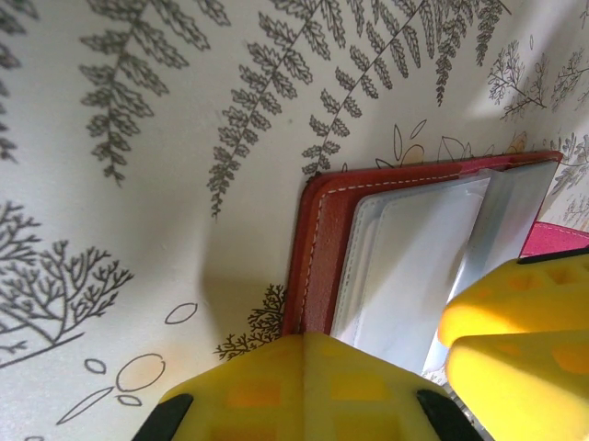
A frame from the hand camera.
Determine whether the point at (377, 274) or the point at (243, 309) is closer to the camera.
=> the point at (243, 309)
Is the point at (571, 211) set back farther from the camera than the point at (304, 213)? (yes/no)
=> yes
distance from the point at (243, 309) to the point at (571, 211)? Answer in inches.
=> ~11.2 in
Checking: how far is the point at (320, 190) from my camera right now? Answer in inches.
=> ~3.0 in
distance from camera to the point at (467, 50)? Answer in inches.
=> ~3.7 in
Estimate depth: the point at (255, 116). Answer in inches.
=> ~2.4 in
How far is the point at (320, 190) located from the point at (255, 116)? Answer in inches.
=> ~0.9 in
